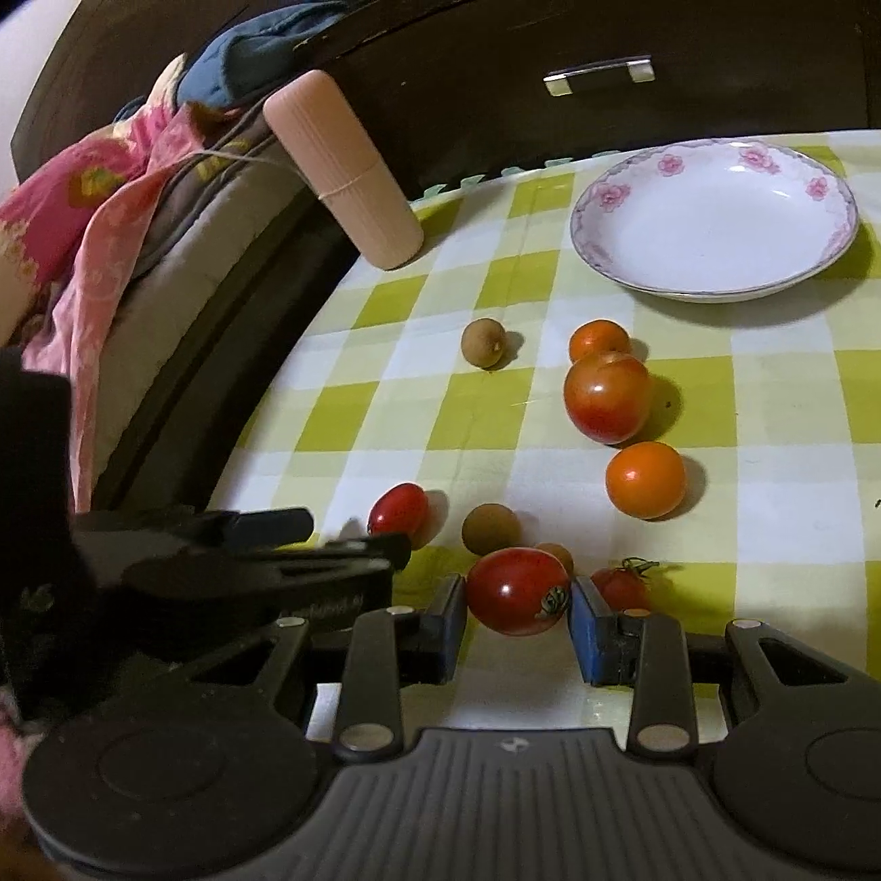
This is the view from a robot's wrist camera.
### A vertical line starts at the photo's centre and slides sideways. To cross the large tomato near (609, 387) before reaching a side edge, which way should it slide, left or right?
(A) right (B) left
A

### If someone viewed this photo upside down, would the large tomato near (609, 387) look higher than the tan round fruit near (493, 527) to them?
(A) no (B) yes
A

